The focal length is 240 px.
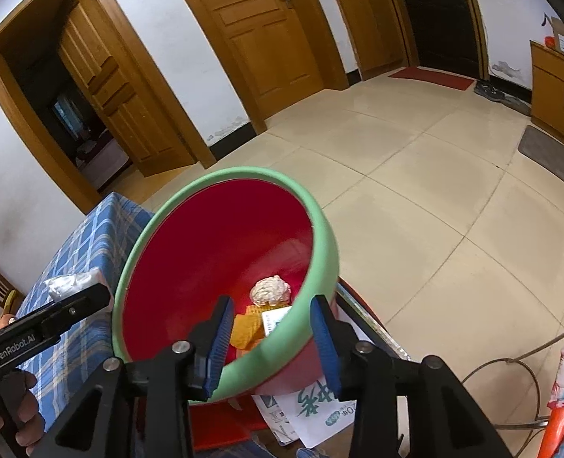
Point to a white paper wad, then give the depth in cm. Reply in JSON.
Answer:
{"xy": [270, 290], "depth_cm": 38.7}

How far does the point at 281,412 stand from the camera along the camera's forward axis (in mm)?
292

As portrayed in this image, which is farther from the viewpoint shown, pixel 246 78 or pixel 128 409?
pixel 246 78

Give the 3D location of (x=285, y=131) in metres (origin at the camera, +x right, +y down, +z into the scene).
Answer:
(0.029, -0.669, 1.579)

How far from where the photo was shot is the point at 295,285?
403 mm

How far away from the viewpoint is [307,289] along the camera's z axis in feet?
0.480

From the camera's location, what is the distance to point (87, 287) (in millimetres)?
136

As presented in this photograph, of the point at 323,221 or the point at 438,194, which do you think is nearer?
the point at 323,221

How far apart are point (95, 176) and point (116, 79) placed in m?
1.968

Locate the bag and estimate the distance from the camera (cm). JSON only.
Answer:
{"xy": [68, 284], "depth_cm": 13.8}

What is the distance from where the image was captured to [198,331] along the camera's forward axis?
86mm

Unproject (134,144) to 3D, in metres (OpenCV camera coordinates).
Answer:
(-1.311, -0.777, 1.800)

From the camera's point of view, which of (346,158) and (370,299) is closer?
(370,299)

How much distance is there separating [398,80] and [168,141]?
6.622 feet

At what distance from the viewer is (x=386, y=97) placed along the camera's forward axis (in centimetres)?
149.2

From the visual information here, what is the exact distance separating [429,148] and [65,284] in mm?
1311

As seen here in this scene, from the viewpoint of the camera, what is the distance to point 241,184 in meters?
0.274

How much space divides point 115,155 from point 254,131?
7.543 ft

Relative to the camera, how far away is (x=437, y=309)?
0.547m
